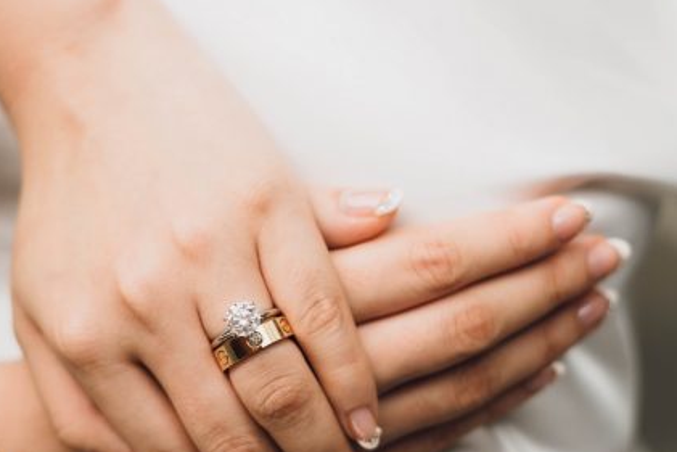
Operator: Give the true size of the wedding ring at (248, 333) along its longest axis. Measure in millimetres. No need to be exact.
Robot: ~21 millimeters
